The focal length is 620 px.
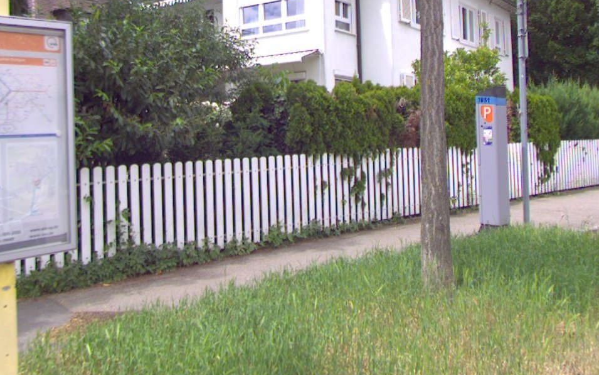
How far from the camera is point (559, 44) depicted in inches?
1148

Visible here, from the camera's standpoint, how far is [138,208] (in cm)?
652

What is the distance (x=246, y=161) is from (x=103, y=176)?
74.4 inches

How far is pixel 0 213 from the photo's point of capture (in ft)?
18.1

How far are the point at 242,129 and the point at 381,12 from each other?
11249mm

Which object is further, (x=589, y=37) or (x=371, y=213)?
(x=589, y=37)

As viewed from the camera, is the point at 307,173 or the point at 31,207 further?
the point at 307,173

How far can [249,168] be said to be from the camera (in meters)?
7.55

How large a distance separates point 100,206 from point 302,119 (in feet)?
10.0

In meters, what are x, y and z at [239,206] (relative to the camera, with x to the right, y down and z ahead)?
(-0.73, 0.23, 7.49)

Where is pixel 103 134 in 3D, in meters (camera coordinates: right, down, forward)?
(-2.16, -0.55, 6.69)

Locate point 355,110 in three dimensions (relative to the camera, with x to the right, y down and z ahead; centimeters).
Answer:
(78, -106, 893)

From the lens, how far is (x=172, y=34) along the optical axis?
8.22 m

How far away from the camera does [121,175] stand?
6.35 m

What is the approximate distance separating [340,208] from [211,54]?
2710 mm

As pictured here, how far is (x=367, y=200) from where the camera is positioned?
9.16 metres

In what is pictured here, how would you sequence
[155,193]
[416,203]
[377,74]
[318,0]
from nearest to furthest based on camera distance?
[155,193]
[416,203]
[318,0]
[377,74]

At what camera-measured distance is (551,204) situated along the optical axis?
11.6 m

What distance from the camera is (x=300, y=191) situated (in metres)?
8.30

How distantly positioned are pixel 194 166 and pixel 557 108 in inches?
355

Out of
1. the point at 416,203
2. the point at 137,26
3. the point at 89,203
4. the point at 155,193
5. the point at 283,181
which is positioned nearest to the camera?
the point at 89,203

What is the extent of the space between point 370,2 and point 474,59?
482 cm

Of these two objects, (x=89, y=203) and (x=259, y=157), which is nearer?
(x=89, y=203)
